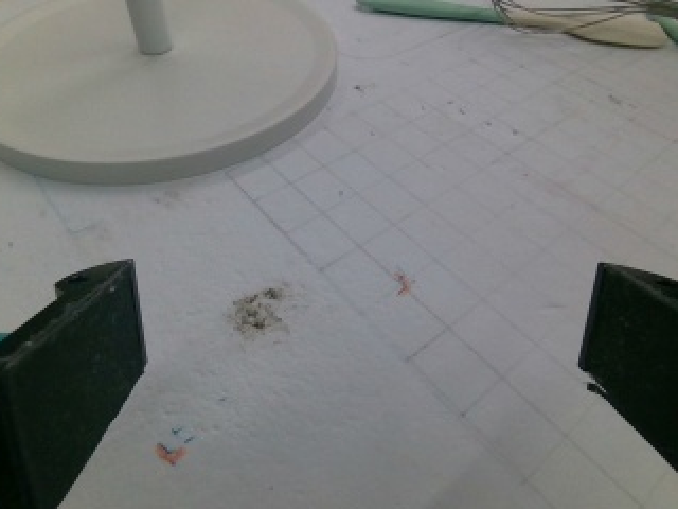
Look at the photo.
<question>Depth reading at point (672,427)?
A) 323 millimeters
B) 157 millimeters
C) 76 millimeters</question>
<answer>C</answer>
<question>Depth of point (564,308) from the viewer?
A) 58 millimeters
B) 100 millimeters
C) 172 millimeters
D) 34 millimeters</question>
<answer>C</answer>
<question>What's the z-distance of point (530,96) from the camera?
A) 57 millimeters
B) 158 millimeters
C) 95 millimeters
D) 263 millimeters</question>
<answer>D</answer>
